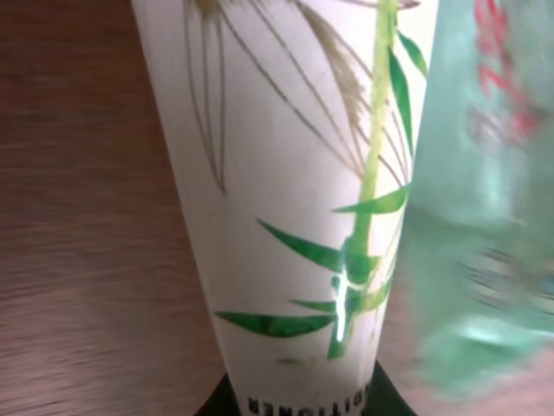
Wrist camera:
> Estimate depth: point (x=445, y=257). Give it in centimeters. Tell me briefly.
Somewhere near 12.0 cm.
> I need to know: is point (x=65, y=305) nearer the camera than point (x=230, y=124) is? (Y/N)
N
> between point (x=307, y=192) and point (x=49, y=278) which is further from camera
Tell me briefly.
Point (x=49, y=278), it's more distant.
